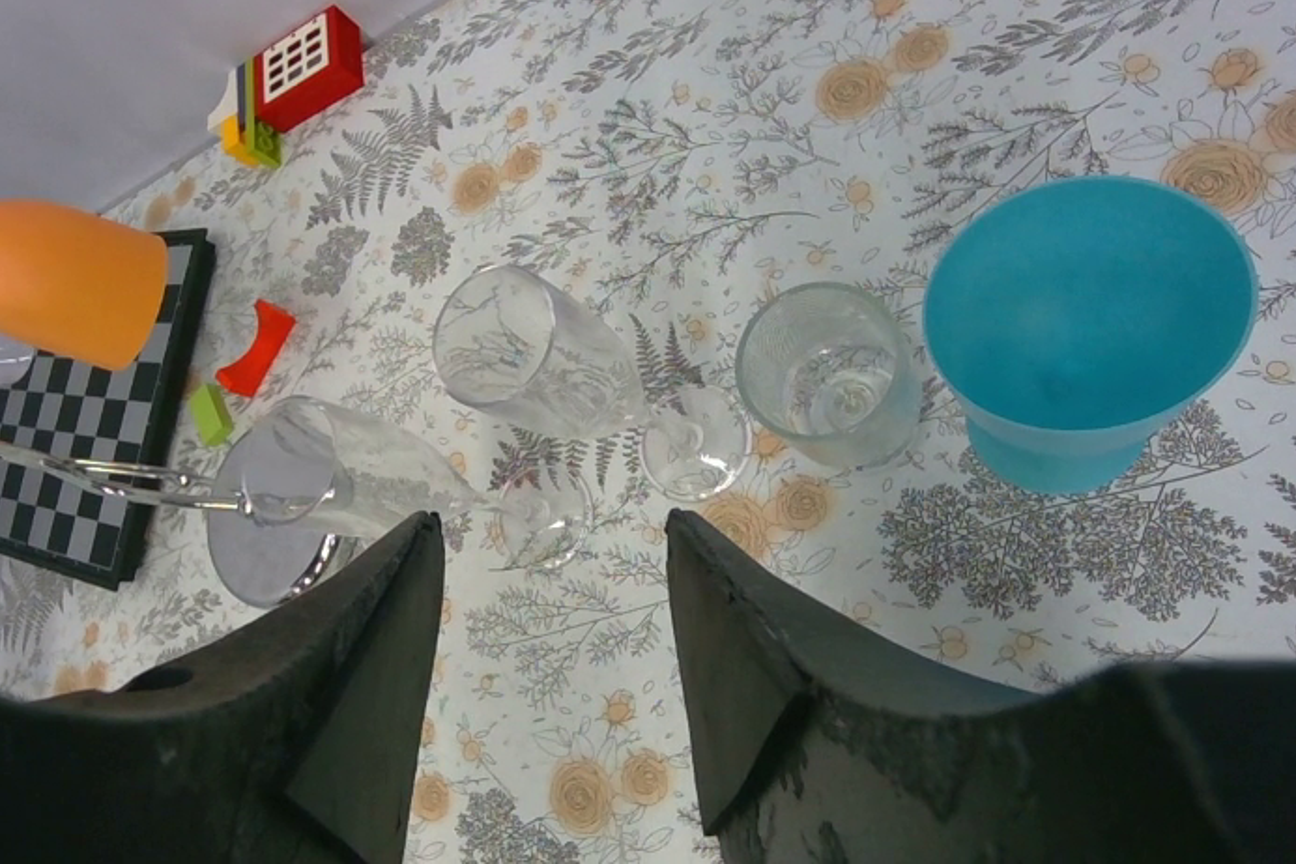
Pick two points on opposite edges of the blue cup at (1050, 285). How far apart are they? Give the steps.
Physical size ≈ 8.2 cm
Opposite edges: (981, 214), (1176, 415)
Size in pixels = √((1176 - 981)² + (415 - 214)²) = 280 px
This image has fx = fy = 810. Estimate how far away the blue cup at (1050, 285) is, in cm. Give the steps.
Depth = focal length · physical size / size in pixels = 810 · 8.2 / 280 = 23.7 cm
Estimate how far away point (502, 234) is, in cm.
56.8
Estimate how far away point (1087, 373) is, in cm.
24.3
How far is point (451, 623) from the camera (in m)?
0.521
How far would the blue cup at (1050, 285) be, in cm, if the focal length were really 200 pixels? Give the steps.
Depth = focal length · physical size / size in pixels = 200 · 8.2 / 280 = 5.9 cm
